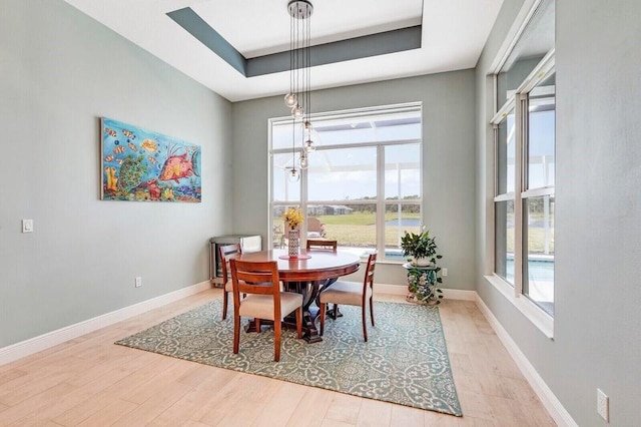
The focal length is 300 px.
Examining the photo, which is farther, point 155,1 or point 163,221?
point 163,221

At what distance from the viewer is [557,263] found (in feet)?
5.85

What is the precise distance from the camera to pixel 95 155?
122 inches

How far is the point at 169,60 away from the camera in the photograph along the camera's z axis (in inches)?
151

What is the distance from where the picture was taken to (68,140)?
2.84 meters

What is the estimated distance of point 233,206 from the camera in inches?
210

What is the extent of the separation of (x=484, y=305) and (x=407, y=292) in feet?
3.44

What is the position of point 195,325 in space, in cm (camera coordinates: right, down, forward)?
(-130, 117, 315)

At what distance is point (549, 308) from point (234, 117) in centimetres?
504

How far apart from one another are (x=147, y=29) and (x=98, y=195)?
1832 millimetres

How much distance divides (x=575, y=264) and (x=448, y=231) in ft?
8.76

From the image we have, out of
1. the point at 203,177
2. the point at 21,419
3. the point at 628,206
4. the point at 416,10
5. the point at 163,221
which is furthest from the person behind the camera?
the point at 203,177

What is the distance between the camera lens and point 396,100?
4391mm

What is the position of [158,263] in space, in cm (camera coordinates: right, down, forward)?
(-206, 63, 385)

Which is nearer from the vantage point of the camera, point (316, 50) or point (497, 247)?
point (497, 247)

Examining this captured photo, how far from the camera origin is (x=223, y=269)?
316 cm

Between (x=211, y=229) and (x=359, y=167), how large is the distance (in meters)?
2.53

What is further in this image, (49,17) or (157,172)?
(157,172)

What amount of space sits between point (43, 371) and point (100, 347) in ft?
1.40

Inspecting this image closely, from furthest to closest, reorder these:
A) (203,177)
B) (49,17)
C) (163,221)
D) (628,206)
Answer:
(203,177) > (163,221) > (49,17) > (628,206)

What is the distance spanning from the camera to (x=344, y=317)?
3402 mm

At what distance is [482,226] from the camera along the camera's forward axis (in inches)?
144

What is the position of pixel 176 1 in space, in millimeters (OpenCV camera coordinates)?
(-1320, -1945, 2771)
